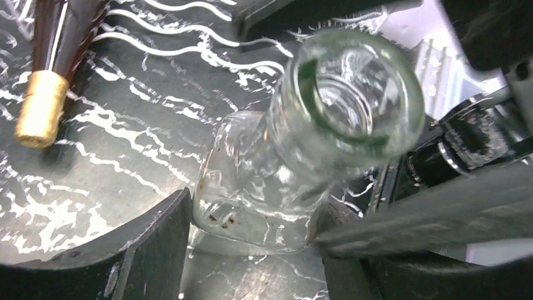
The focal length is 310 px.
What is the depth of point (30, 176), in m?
0.27
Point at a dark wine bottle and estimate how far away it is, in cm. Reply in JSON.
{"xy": [71, 10], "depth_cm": 29.5}
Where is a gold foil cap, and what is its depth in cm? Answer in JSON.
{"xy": [35, 132], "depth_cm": 25.1}
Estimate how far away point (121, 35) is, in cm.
36.3
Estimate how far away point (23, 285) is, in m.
0.05
